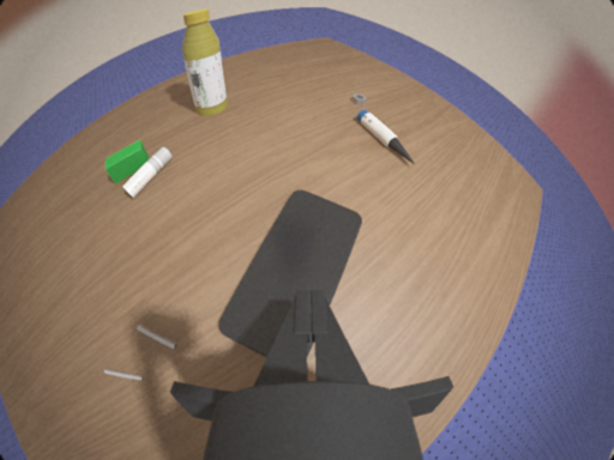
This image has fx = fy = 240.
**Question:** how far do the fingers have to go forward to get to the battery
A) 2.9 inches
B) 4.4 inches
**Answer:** B) 4.4 inches

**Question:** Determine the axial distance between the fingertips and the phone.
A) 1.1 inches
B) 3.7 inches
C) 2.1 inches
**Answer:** C) 2.1 inches

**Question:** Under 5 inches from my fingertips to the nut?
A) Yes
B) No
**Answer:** B) No

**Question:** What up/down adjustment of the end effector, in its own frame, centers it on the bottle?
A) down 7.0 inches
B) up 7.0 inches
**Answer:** B) up 7.0 inches

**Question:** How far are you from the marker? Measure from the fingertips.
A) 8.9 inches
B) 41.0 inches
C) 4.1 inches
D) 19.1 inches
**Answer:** A) 8.9 inches

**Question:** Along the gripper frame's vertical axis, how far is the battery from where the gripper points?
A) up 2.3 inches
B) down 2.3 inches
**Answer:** A) up 2.3 inches

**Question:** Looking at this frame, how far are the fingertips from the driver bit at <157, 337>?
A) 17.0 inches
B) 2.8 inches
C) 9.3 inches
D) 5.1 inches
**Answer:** D) 5.1 inches

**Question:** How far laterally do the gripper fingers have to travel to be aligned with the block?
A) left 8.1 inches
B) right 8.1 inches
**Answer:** A) left 8.1 inches

